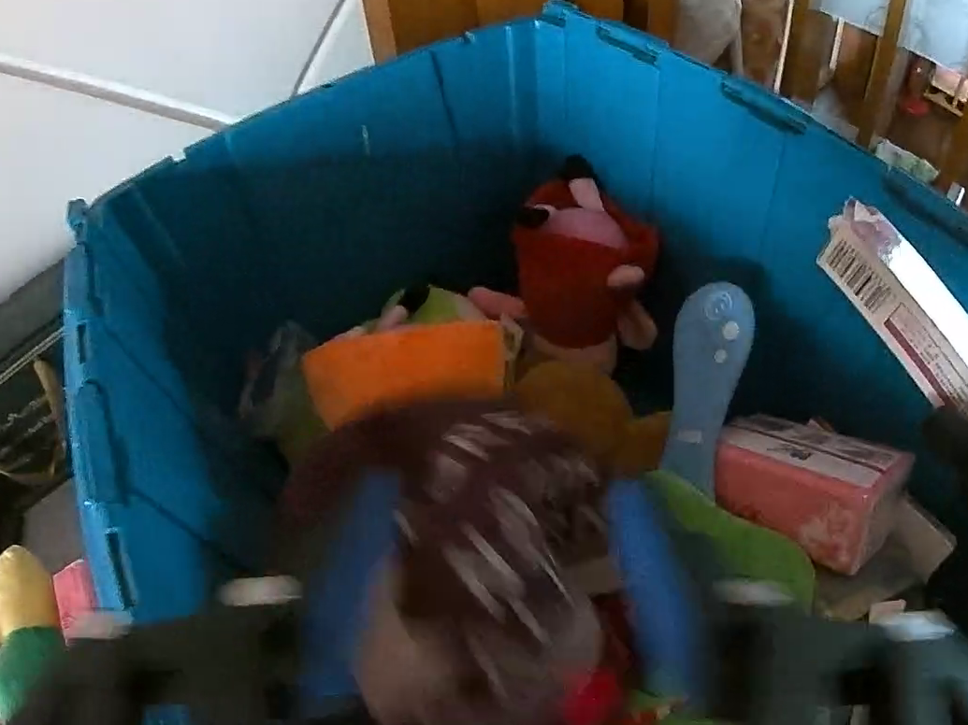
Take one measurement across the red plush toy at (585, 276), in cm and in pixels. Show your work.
Physical size ≈ 12.7 cm
Edges: (539, 346), (628, 214)
Size in pixels = sqrt((628 - 539)^2 + (346 - 214)^2) = 159 px
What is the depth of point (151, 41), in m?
0.46
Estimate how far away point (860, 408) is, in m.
0.32
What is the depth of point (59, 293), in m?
0.43
